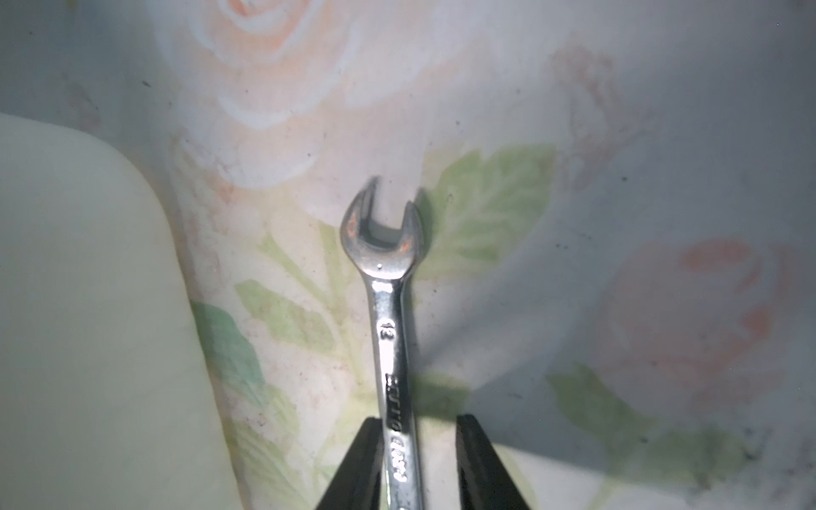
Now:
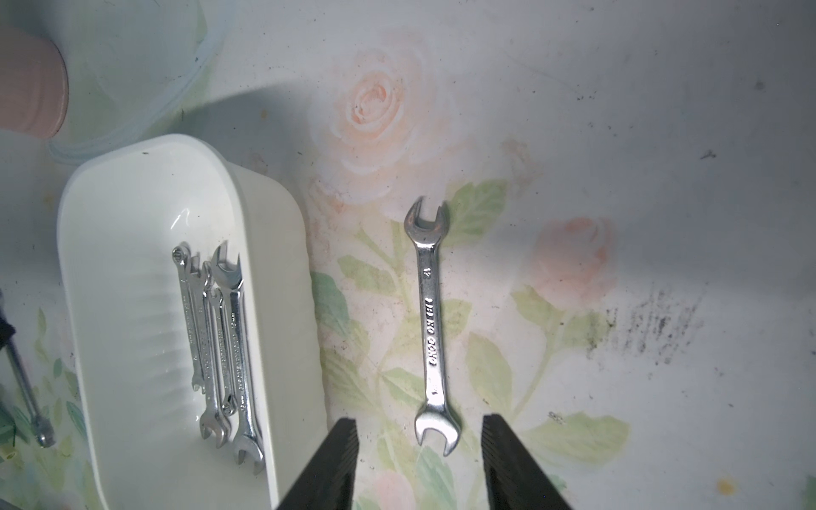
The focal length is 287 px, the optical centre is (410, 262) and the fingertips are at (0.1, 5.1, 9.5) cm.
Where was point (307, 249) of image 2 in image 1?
[180, 266]
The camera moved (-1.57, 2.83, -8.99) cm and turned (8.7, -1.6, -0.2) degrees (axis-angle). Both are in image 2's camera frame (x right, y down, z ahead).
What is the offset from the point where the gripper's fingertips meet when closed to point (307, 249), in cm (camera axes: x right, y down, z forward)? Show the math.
Match in image 1: (180, 266)
Lens distortion: small
Without the rotation = (180, 266) rotated by (-8.7, 1.6, 0.2) degrees = (190, 309)
Disparity in x = 190 - 307 = -117 px
Pixels from centre = 190 - 410 = -220 px
Depth = (focal length * move right - pixels from centre * move ahead) / disparity = (287 * (-1.57) - (-220) * (-8.99)) / (-117) = (-450.59 - 1977.8) / (-117) = -2428.39 / (-117) = 20.8 cm
Right of the camera = (x - centre x) * depth / focal length = (307 - 410) * 20.8 / 287 = -7.5 cm
Down from the camera = (y - centre y) * depth / focal length = (249 - 262) * 20.8 / 287 = -0.9 cm
From the fingertips = (right, down, depth) - fingertips = (-7.5, -0.9, 20.8) - (0.1, 5.1, 9.5) = (-7.6, -6.0, 11.3) cm
Would closing now pinch that exact spot? no
